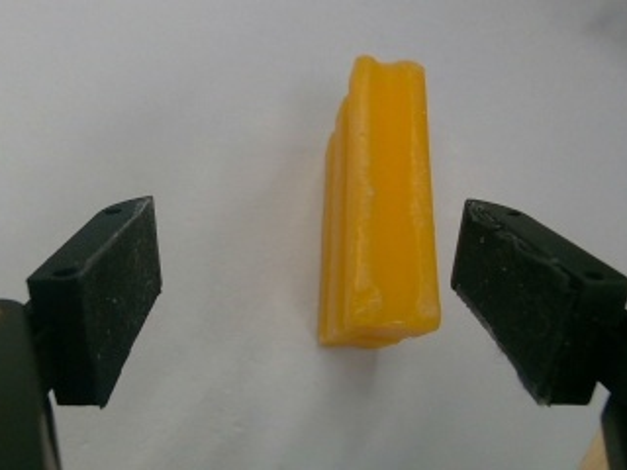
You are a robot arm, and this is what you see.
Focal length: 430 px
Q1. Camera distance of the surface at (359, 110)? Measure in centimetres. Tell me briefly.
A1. 16.4 cm or so.

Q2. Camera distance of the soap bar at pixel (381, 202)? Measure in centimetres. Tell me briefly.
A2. 14.8 cm or so.

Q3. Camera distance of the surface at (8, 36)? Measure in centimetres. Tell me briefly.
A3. 23.4 cm or so.

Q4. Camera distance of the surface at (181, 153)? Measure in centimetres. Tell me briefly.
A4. 22.1 cm or so.

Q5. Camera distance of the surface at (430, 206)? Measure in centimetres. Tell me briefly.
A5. 15.3 cm or so.

